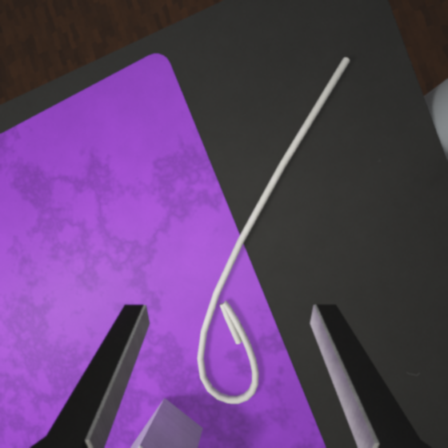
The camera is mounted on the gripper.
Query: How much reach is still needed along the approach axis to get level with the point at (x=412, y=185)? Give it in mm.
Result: About 122 mm.
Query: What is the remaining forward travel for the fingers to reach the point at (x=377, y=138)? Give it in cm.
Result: About 14.0 cm.
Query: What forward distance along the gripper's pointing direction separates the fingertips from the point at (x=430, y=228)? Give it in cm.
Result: About 10.6 cm.
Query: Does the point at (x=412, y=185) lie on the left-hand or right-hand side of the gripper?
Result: Right.
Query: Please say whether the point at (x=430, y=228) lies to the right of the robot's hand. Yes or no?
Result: Yes.
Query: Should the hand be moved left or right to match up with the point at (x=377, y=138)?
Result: Right.
